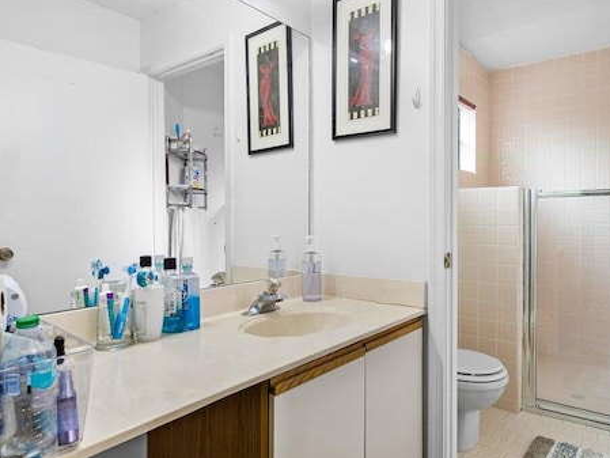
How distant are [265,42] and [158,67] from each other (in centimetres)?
55

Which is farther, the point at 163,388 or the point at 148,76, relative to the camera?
the point at 148,76

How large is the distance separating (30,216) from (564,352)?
300cm

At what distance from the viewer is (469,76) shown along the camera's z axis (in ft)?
9.66

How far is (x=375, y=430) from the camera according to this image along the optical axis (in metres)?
1.30

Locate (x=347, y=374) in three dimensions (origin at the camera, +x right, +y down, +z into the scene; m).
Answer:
(0.12, 0.41, 1.18)

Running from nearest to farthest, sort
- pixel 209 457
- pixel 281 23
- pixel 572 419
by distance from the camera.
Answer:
1. pixel 209 457
2. pixel 281 23
3. pixel 572 419

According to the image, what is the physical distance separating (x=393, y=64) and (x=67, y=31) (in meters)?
1.07

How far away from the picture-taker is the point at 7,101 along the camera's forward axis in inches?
44.5

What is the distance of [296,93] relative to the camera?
1893mm

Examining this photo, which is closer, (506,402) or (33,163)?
(33,163)

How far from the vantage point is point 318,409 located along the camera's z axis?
1094 millimetres

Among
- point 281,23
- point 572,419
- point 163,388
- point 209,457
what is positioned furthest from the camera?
point 572,419

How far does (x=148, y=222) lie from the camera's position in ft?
4.63

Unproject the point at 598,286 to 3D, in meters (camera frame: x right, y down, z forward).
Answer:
(1.96, 0.38, 2.63)

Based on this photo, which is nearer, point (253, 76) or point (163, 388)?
point (163, 388)

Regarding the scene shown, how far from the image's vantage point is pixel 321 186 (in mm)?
1880

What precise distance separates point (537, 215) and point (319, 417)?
236 centimetres

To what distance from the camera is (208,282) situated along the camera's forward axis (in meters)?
1.59

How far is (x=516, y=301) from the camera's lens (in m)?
2.47

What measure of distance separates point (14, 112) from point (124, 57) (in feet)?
1.18

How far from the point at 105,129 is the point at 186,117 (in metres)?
0.31

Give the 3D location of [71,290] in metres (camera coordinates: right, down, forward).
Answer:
(-0.64, 0.17, 1.24)
